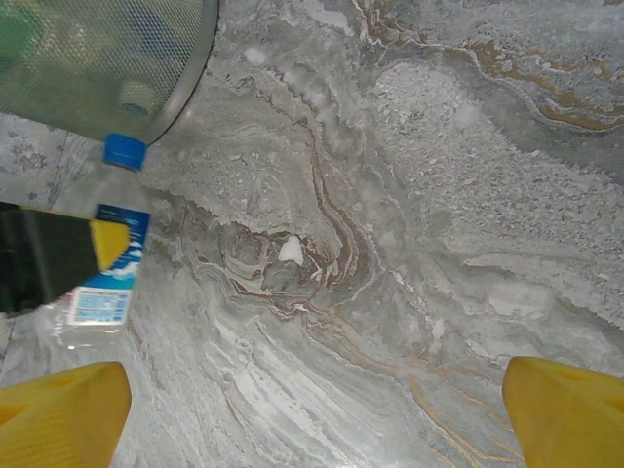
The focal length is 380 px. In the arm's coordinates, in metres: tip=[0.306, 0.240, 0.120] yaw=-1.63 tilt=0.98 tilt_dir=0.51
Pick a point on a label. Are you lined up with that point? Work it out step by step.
Label: at (100, 302)
Spot straight below the gripper: (461, 370)
Gap right in the picture ≈ -0.239 m
Gap up in the picture ≈ 0.050 m
Picture right, in the arm's axes = (cos(yaw), sin(yaw)) = (cos(-1.63), sin(-1.63)) = (-0.059, -0.998)
Picture up, in the arm's axes = (-sin(yaw), cos(yaw)) = (0.998, -0.059)
Move = gap right · picture right + gap up · picture up = -0.239 · (-0.059, -0.998) + 0.050 · (0.998, -0.059) = (0.064, 0.236) m
Target = tip + move = (0.306, 0.240) + (0.064, 0.236) = (0.370, 0.476) m
Length of the move = √(0.064² + 0.236²) = 0.245 m
Lined up (within 0.02 m)? 0.245 ≥ 0.02, so no
